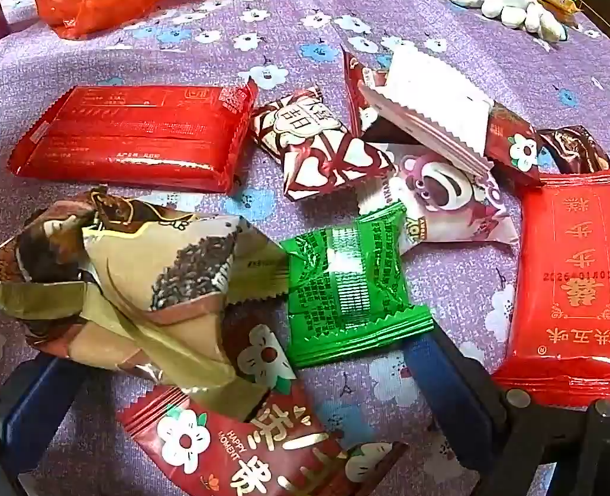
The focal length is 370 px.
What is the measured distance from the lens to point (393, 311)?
0.359ft

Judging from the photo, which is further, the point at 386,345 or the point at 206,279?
the point at 386,345

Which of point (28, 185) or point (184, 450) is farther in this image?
point (28, 185)

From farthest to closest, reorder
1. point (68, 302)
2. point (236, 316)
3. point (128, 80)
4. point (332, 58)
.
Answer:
point (332, 58) > point (128, 80) > point (236, 316) > point (68, 302)

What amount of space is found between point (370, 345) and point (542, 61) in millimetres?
306

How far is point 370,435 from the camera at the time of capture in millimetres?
102

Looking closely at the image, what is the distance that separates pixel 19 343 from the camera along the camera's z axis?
97 mm

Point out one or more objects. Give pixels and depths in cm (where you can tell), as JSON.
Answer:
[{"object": "long red packet", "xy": [131, 138], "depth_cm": 13.1}, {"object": "red bar", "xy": [580, 277]}, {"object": "brown-gold packet", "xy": [125, 283], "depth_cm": 7.1}, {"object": "dark red flowered packet", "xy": [267, 466], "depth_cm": 8.0}, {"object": "green packet", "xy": [349, 289], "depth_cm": 10.9}]

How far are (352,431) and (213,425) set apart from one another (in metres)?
0.044

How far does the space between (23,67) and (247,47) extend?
5.81 inches

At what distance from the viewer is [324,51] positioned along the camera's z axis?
0.198 metres

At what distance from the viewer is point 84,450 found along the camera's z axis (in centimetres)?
8.6

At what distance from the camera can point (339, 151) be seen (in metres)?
0.131

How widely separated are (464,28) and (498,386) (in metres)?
0.254

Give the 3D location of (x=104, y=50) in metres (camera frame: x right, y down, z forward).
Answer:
(-0.123, -0.124, 0.180)

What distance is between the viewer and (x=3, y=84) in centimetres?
15.1

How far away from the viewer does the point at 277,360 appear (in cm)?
9.8

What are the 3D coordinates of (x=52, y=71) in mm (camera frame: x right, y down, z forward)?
(-152, -107, 164)
